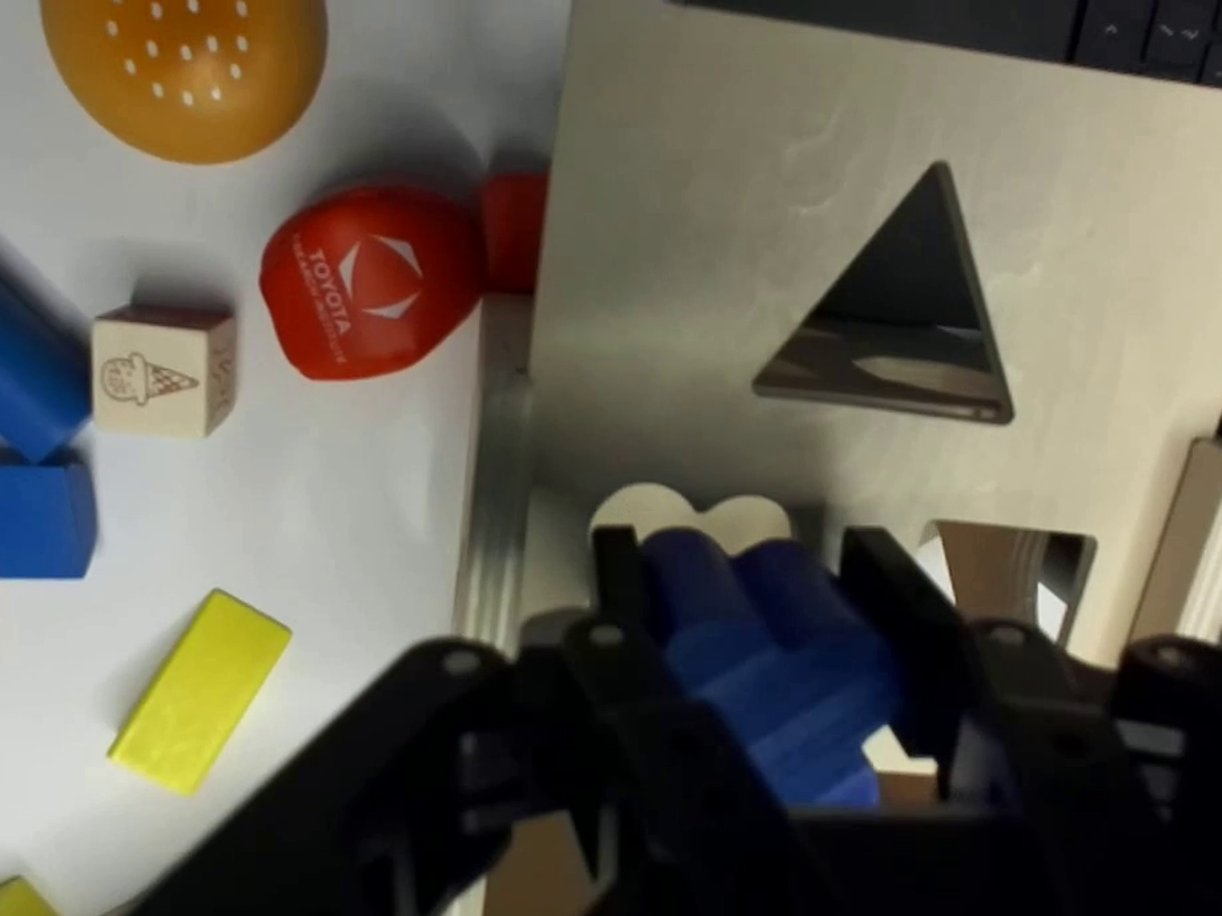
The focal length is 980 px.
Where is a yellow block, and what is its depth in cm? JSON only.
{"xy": [196, 700], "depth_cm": 30.4}
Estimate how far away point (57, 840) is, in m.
0.330
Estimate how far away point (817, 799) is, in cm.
13.5
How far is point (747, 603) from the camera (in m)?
0.143
